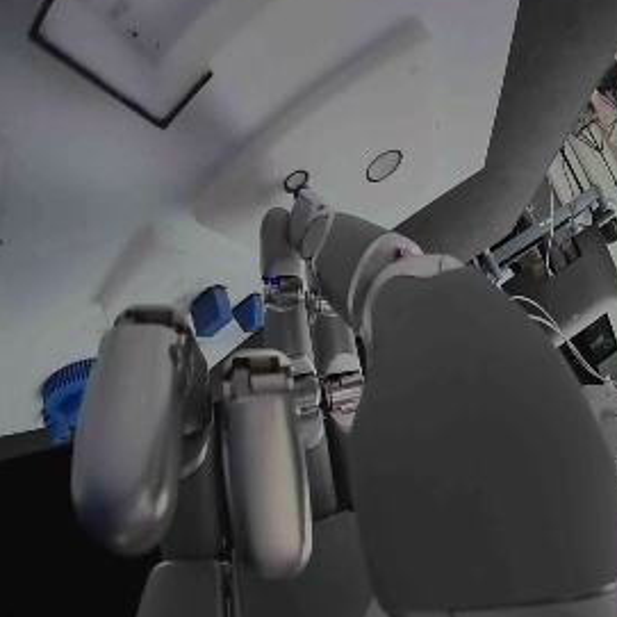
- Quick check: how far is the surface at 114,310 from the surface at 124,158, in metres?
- It comes to 0.085 m.
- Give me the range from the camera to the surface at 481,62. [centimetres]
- Estimated at 11.8 cm.
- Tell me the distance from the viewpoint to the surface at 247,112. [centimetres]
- It's 10.2 cm away.
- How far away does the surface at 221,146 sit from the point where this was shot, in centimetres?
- It's roughly 11.1 cm from the lens.
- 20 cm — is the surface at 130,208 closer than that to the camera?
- yes
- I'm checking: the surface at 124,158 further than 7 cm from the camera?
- yes
